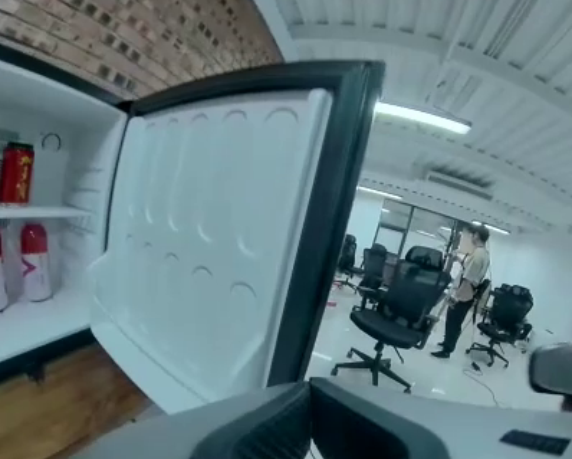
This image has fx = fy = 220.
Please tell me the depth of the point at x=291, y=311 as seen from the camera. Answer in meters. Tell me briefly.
Maybe 0.21m.
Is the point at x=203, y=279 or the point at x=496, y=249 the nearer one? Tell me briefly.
That's the point at x=203, y=279.
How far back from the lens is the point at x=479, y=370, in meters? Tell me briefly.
That's 1.72m.
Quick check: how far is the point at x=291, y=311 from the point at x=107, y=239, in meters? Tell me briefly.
Roughly 0.37m.
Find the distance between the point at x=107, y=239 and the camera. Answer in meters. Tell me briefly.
Roughly 0.34m from the viewpoint.
